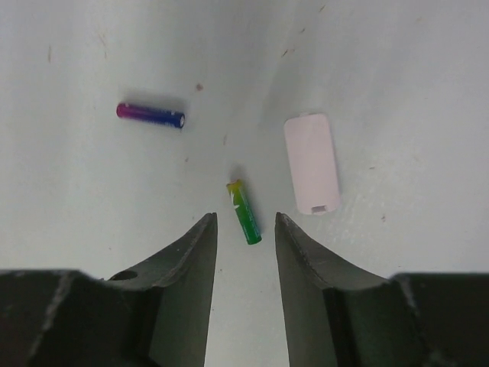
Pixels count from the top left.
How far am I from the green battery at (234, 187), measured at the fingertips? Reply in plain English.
The gap from the gripper tips to the green battery at (234, 187) is around 0.047 m.
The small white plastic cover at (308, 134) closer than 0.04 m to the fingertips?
No.
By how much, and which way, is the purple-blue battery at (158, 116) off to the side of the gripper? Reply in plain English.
In the left-right direction, the purple-blue battery at (158, 116) is displaced from the claw by 0.056 m to the left.
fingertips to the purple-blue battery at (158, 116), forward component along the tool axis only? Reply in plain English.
Ignoring sideways offset, the purple-blue battery at (158, 116) is ahead of the fingertips along the approach axis by 0.073 m.
